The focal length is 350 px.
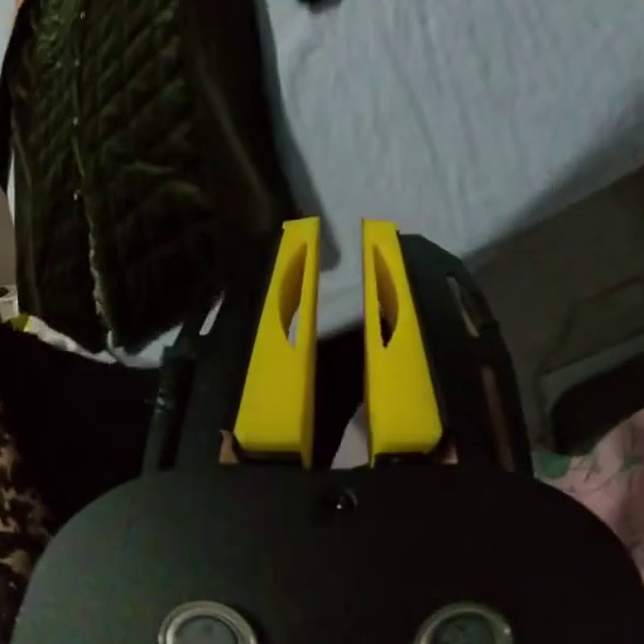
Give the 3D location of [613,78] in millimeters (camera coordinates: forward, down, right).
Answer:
(109, -112, 146)

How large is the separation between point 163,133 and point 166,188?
0.151ft

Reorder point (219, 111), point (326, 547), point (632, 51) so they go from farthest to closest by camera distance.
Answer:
point (219, 111), point (632, 51), point (326, 547)

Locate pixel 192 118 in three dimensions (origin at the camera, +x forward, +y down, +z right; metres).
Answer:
(0.220, -0.144, -0.098)

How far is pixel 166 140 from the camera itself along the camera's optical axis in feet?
0.78

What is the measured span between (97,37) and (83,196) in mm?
190

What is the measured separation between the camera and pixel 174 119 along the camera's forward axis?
23.0 cm

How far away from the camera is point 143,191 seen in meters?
0.26

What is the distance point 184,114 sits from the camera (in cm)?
22.3

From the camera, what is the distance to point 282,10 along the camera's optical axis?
0.637ft

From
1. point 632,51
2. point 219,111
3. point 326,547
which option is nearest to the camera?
point 326,547

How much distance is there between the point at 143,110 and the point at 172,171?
0.243ft

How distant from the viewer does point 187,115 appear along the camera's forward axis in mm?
222

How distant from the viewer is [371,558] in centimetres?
4.8

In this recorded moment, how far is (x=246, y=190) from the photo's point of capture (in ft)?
0.70

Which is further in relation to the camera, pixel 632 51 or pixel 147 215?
pixel 147 215

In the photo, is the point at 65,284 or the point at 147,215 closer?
the point at 147,215

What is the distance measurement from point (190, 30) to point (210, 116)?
88 mm

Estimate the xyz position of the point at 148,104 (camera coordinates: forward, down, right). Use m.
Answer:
(0.241, -0.175, -0.152)

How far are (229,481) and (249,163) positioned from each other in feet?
0.65

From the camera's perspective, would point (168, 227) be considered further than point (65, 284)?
No

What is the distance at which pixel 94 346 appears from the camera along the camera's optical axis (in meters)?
0.36

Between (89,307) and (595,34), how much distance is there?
1.588ft
